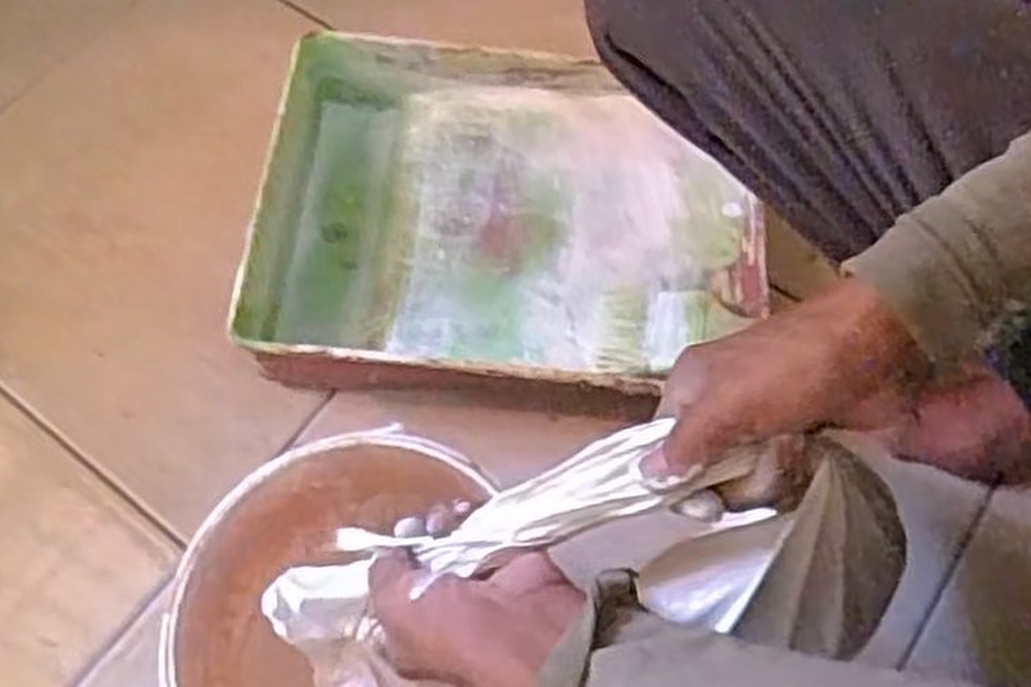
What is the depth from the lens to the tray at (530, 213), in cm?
76.0
